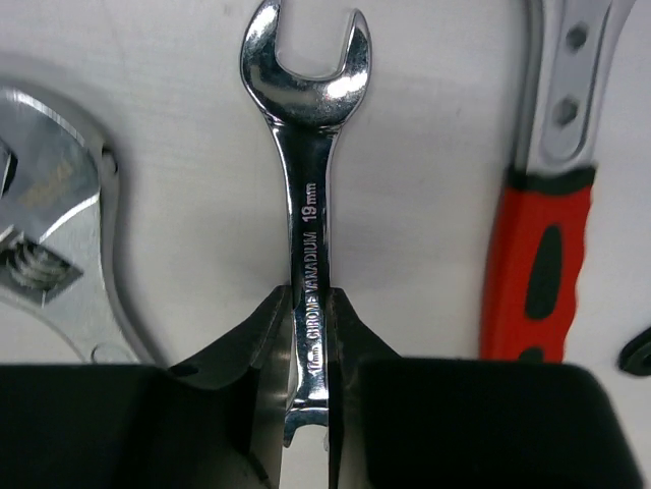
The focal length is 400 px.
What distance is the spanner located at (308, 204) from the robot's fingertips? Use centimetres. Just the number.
4.0
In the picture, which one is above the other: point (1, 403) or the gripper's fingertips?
the gripper's fingertips
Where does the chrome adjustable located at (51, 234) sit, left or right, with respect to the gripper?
left
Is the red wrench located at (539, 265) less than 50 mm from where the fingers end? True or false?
false
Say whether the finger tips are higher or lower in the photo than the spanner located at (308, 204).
lower
